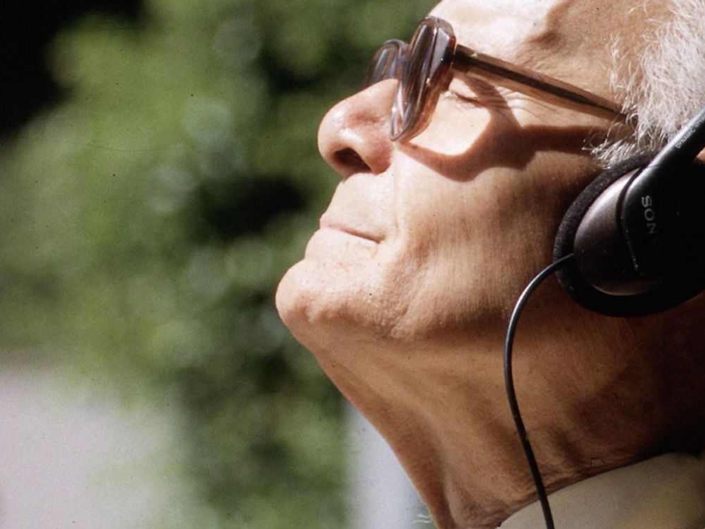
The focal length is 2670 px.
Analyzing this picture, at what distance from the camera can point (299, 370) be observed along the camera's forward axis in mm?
9154

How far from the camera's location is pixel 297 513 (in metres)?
9.16

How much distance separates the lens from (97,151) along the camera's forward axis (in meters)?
9.79

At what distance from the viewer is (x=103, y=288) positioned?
9.74 metres

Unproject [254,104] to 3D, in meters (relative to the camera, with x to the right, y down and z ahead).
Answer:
(-0.34, -0.55, 9.25)

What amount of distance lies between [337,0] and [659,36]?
222 inches

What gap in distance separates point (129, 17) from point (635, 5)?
28.4 feet

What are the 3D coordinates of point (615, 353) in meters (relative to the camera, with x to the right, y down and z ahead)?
(0.31, 0.10, 3.10)

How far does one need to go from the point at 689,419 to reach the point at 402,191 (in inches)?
17.7

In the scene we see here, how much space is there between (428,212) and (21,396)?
34.9 feet

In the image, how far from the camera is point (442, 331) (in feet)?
9.87

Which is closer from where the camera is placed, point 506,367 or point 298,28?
point 506,367

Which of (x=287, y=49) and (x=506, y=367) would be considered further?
(x=287, y=49)

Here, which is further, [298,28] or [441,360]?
[298,28]

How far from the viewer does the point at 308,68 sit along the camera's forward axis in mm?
9034

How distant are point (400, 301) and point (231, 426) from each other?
641 centimetres

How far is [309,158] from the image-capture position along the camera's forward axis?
352 inches

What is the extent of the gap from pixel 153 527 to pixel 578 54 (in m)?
6.22

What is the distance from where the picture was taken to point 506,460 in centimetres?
327

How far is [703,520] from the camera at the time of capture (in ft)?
10.3

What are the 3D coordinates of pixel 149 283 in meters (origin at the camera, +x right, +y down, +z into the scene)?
(-0.71, 0.07, 9.46)
